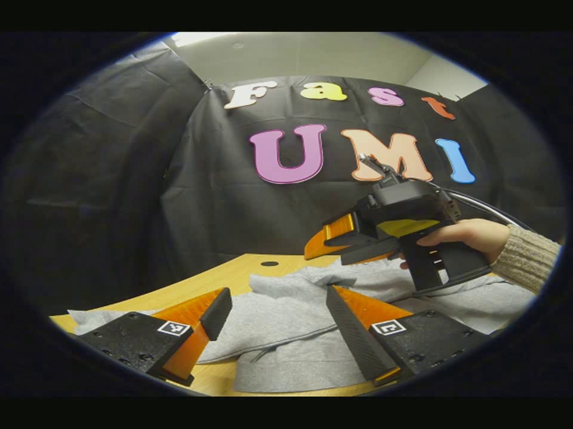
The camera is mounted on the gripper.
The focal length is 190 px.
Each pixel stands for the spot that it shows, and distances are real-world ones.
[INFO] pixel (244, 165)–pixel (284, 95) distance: 0.504 m
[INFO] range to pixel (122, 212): 0.520 m
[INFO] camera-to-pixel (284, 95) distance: 0.822 m
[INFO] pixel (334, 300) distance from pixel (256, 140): 0.822 m
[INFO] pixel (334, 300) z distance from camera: 0.130 m
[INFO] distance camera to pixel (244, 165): 0.793 m
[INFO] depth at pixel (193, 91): 0.759 m
